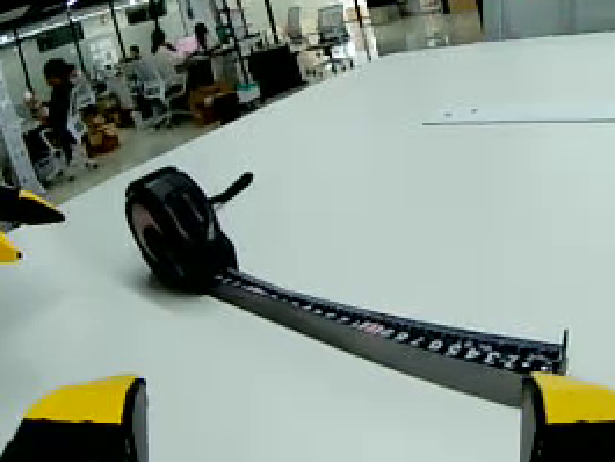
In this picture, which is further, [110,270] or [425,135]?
[425,135]

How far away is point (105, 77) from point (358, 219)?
17.704 ft

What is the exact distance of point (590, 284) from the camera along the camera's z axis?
9.33 inches

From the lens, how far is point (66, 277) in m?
0.44

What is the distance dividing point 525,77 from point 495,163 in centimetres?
33.0

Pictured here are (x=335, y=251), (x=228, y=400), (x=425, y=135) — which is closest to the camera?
(x=228, y=400)

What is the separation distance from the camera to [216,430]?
0.734ft

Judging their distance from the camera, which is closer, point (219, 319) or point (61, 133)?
point (219, 319)

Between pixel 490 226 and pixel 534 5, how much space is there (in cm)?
94.3

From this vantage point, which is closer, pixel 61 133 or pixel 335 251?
pixel 335 251

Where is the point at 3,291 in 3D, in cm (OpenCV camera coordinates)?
(-31.8, 7.5, 44.5)

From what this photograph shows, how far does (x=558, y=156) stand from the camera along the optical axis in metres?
0.39

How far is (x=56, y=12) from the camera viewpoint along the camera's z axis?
185.27 inches

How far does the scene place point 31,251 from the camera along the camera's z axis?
53.3 centimetres

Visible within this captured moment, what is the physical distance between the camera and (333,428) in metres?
0.21

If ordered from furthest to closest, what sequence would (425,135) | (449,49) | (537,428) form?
(449,49), (425,135), (537,428)

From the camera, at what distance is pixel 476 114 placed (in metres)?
0.55

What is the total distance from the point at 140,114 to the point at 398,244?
17.093ft

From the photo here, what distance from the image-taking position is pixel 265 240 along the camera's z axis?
0.41 meters

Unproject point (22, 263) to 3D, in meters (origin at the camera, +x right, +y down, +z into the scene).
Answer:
(-0.333, 0.050, 0.507)

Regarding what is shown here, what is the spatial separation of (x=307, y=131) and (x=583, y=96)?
383mm

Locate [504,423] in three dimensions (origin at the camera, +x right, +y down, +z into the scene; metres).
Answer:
(0.079, 0.083, 0.182)

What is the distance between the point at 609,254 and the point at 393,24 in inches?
208.94
